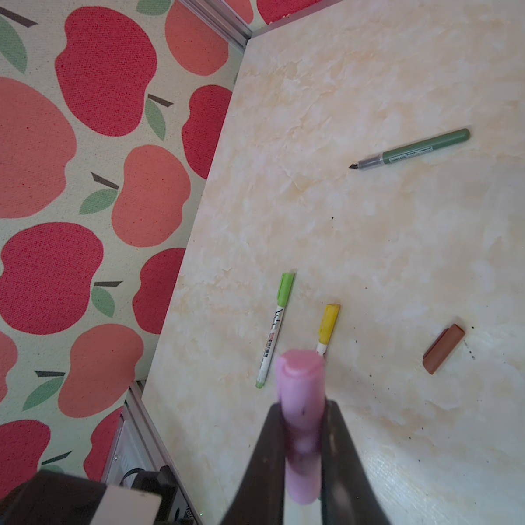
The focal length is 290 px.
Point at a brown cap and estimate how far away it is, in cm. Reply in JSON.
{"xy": [451, 336], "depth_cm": 23.5}
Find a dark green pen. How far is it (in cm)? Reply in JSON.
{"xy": [453, 137], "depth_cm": 26.5}
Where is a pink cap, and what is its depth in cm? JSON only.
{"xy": [299, 367], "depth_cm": 8.1}
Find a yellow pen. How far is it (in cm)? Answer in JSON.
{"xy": [331, 312], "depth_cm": 31.4}
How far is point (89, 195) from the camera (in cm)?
50.9
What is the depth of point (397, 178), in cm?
30.4
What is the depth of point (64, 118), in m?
0.466
